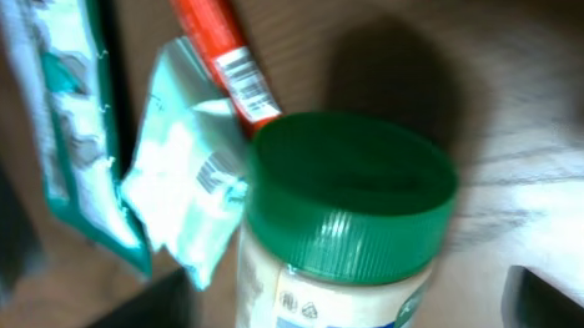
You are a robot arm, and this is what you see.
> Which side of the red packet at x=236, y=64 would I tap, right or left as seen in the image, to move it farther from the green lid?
right
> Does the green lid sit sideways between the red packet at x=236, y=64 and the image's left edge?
no
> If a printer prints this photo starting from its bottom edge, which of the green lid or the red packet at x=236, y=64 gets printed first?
the green lid
